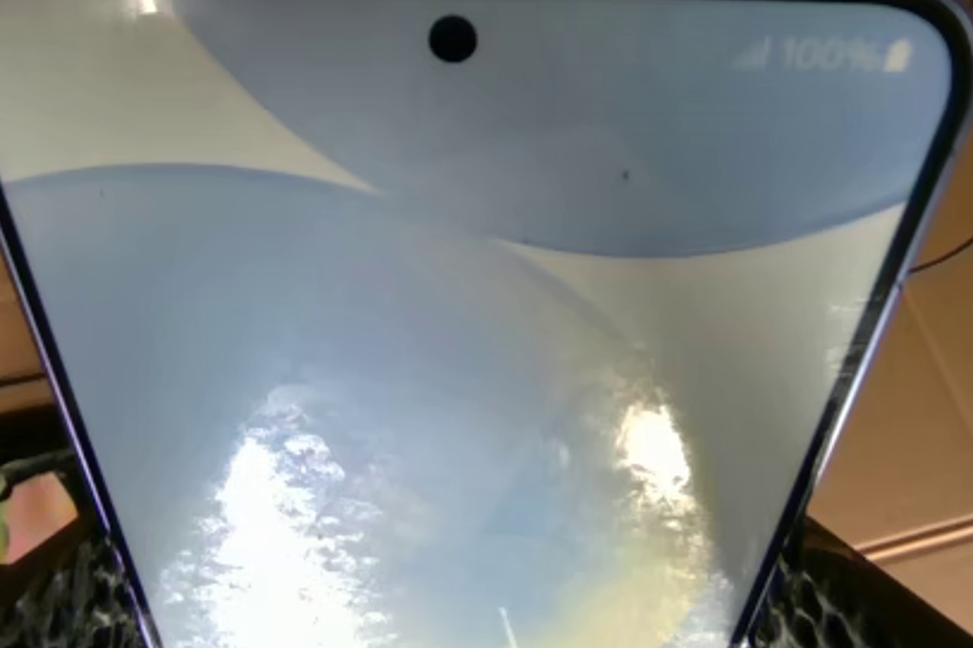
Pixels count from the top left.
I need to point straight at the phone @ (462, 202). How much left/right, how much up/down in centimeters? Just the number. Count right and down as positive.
[0.1, -5.1]

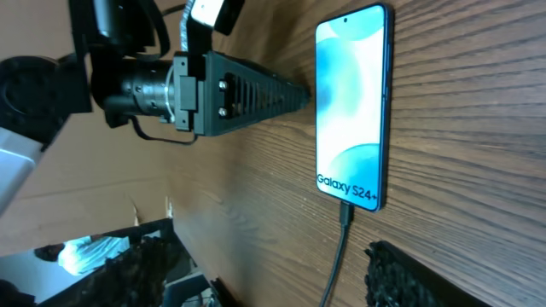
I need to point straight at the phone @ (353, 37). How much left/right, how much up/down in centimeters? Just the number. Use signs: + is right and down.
[6.4, -6.3]

